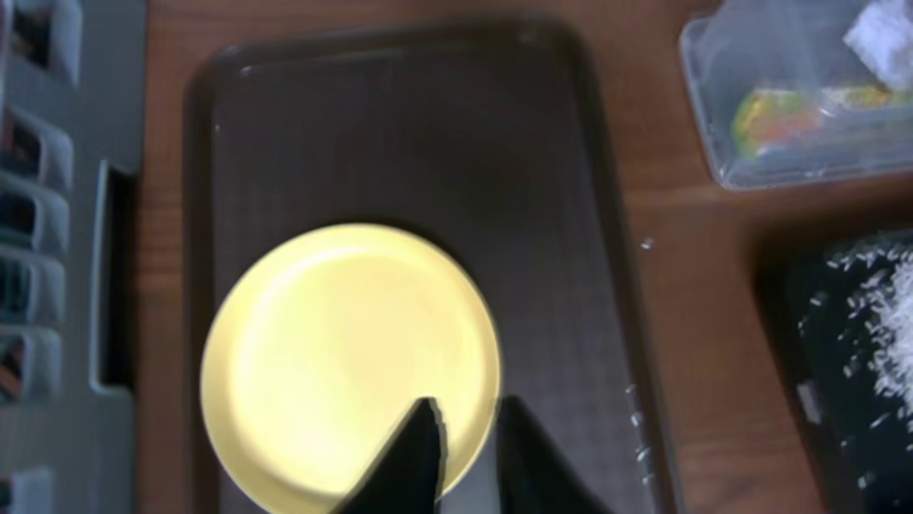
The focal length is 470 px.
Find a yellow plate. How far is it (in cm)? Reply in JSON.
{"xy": [353, 329], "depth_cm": 31.1}
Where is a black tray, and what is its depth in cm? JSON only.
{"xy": [422, 130], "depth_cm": 34.5}
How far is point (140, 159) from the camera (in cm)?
33.9
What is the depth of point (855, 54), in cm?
34.3
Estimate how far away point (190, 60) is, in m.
0.358
